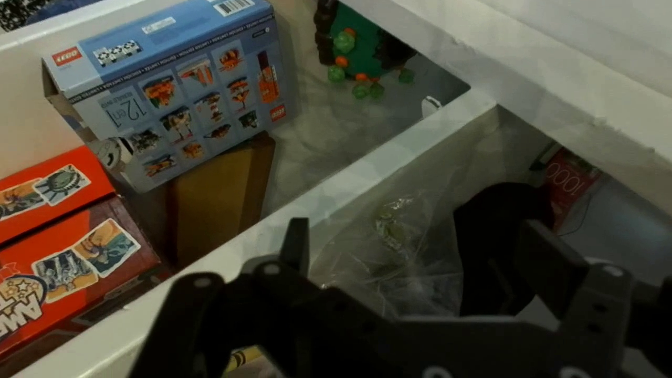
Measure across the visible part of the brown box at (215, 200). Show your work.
Actual size ≈ 16.1 cm
Edge pixels: (167, 230), (270, 168)
Apparent size = √((270 - 167)² + (230 - 168)²) = 120 px
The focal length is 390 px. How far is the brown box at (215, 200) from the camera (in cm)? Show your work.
Depth = focal length × actual size / apparent size = 390 × 16.1 / 120 = 52.3 cm
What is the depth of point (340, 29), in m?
0.462
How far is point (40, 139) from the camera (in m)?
0.356
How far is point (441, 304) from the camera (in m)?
0.242
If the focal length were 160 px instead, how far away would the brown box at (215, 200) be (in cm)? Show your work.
Depth = focal length × actual size / apparent size = 160 × 16.1 / 120 = 21.5 cm
